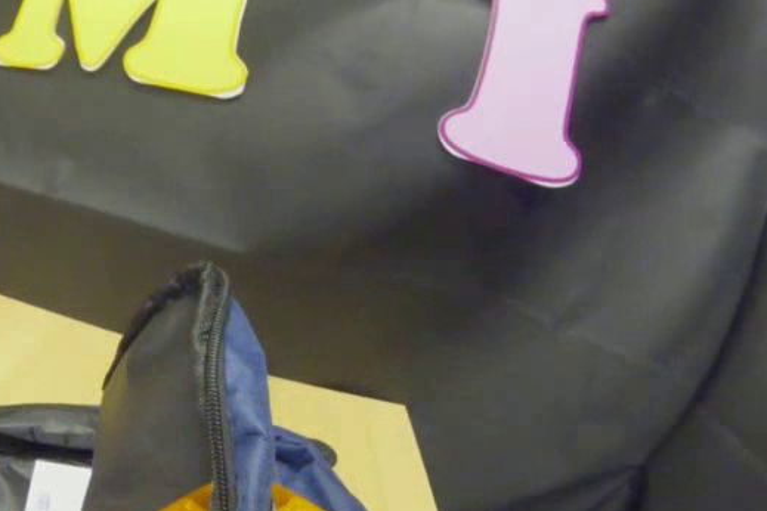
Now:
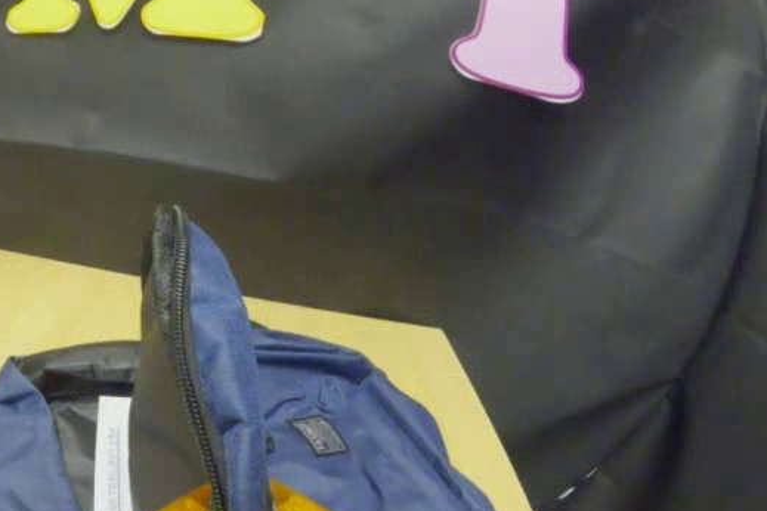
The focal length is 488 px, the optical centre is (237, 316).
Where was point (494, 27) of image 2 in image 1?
[490, 98]
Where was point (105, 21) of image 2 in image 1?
[87, 62]
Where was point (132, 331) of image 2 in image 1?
[83, 391]
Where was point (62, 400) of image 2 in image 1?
[3, 456]
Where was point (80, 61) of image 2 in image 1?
[60, 101]
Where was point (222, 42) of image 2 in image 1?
[202, 96]
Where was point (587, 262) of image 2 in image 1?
[561, 349]
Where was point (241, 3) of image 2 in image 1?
[225, 55]
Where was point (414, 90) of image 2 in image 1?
[396, 166]
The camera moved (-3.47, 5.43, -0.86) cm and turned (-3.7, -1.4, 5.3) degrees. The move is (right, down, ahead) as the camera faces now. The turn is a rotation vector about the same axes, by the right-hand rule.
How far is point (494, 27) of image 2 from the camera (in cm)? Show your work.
Match in image 1: (490, 98)
Lens distortion: too large to triangulate
Depth by eye ≈ 38.3 cm
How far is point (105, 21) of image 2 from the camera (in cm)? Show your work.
Match in image 1: (87, 62)
Lens distortion: too large to triangulate
Depth by eye ≈ 47.8 cm
